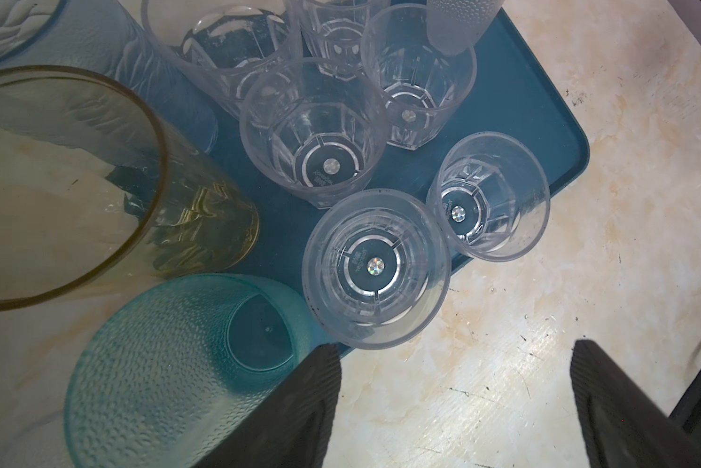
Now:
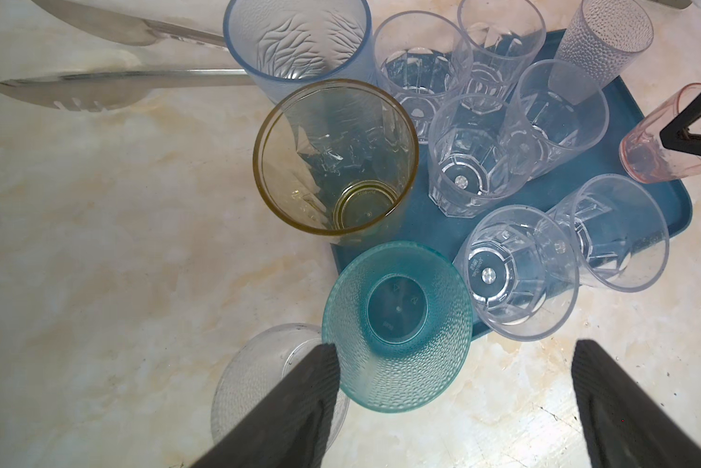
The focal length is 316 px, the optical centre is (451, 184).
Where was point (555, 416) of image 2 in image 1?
[466, 392]
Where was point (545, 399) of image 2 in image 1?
[454, 378]
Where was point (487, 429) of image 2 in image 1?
[394, 428]
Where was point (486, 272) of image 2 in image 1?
[373, 263]
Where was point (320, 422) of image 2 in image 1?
on the gripper
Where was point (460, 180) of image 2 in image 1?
[329, 164]
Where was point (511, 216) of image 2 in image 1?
[370, 202]
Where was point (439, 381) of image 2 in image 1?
hidden
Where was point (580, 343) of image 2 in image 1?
on the gripper
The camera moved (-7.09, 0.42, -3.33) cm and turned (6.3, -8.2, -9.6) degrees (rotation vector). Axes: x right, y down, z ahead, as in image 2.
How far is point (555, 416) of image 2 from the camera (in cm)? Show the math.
Same point in image 1: (466, 392)
Lens distortion: small, but non-square pixels can throw off triangulation
Depth ≈ 27.3 cm
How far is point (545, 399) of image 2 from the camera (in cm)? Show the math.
Same point in image 1: (454, 378)
Lens distortion: small, but non-square pixels can throw off triangulation
Depth ≈ 27.6 cm
